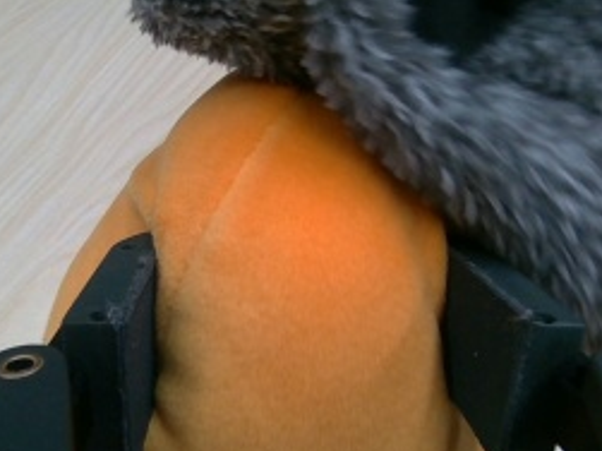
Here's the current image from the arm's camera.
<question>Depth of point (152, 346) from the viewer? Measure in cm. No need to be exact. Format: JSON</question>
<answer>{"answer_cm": 8}</answer>
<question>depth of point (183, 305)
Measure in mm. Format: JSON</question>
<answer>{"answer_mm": 78}</answer>
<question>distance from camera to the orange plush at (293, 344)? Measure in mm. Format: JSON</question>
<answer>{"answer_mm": 75}</answer>
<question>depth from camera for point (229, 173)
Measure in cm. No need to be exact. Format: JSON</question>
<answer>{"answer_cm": 8}</answer>
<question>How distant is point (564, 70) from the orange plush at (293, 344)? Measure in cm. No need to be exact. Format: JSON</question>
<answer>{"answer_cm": 7}</answer>
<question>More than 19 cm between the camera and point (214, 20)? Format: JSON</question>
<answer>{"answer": false}</answer>
